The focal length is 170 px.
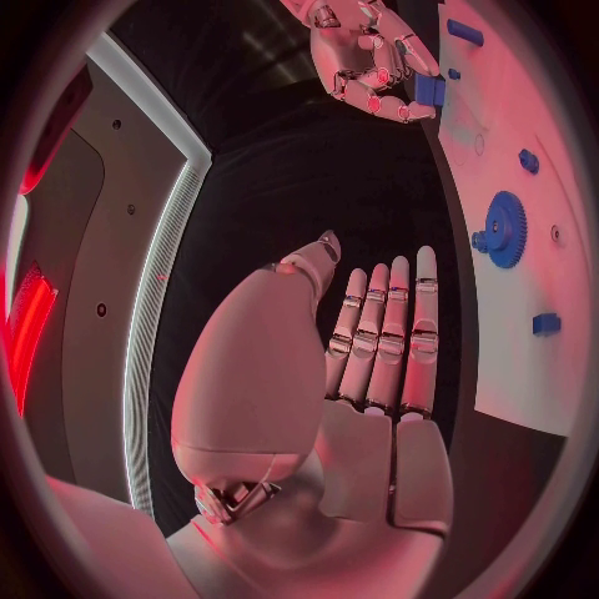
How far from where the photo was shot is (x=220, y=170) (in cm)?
124.0

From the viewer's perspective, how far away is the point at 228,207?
1.007 m

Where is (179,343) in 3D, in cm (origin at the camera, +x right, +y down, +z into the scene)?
(-77.5, 21.9, 88.5)

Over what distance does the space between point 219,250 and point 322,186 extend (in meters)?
0.653

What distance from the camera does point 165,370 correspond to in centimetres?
89.3

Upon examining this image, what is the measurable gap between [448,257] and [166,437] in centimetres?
167.7

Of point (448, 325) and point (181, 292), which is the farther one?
point (181, 292)

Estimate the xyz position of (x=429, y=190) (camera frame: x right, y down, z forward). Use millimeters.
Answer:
(553, -383, 555)

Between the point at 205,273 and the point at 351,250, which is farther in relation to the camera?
the point at 205,273

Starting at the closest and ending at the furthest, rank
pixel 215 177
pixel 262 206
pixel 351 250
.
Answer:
pixel 351 250, pixel 262 206, pixel 215 177

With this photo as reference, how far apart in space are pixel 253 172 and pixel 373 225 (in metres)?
0.856

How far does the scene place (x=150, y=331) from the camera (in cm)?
98.7

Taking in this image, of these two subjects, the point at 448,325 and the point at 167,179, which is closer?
the point at 448,325

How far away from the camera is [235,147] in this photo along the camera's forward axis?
4.100ft

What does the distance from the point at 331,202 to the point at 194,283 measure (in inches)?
35.24

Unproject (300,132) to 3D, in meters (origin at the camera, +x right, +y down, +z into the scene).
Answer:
(-0.017, -0.912, 0.944)

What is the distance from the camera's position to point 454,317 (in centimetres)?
43.1

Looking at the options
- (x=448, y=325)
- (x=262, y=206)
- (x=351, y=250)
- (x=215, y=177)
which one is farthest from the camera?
(x=215, y=177)

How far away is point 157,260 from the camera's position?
41.29 inches

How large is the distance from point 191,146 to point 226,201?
0.845m

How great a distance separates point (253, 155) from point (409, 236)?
1.159 metres

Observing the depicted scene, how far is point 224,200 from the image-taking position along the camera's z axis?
1059 mm

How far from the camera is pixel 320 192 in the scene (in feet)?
2.454
